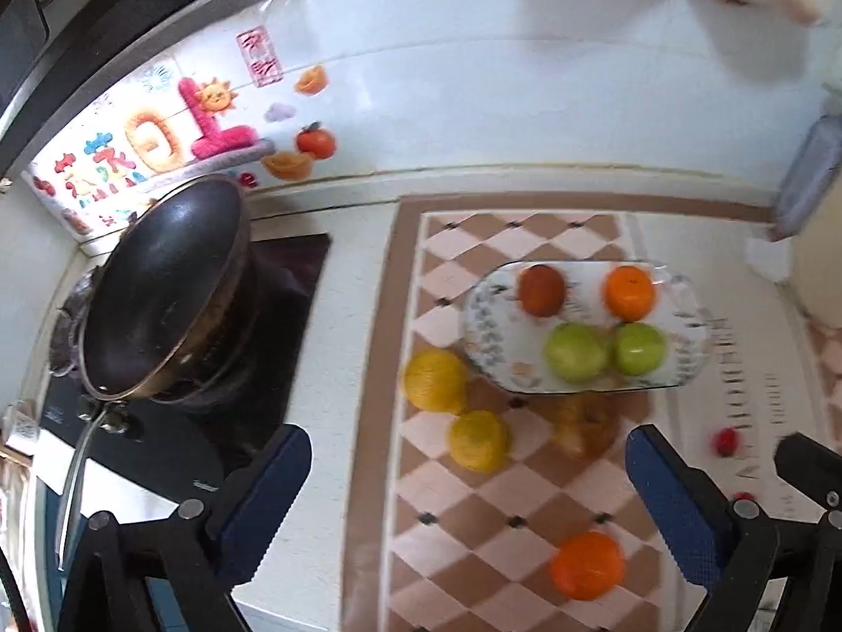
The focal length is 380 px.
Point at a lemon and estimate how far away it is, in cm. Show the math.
Location: (479, 438)
Edge pixels: (448, 433), (509, 447)
Span in pixels = √((509 − 448)² + (447 − 433)²) = 63 px
True span ≈ 5.5 cm
Depth = focal length × true span / span in pixels = 380 × 5.5 / 63 = 33.2 cm
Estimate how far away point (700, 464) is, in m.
0.325
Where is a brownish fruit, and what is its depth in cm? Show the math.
Location: (541, 289)
Edge pixels: (541, 264), (541, 317)
Span in pixels = 317 − 264 = 53 px
True span ≈ 5.4 cm
Depth = focal length × true span / span in pixels = 380 × 5.4 / 53 = 38.7 cm
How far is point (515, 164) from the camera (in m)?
0.502
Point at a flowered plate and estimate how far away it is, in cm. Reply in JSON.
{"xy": [503, 339], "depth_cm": 41.1}
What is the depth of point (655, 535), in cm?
29.7
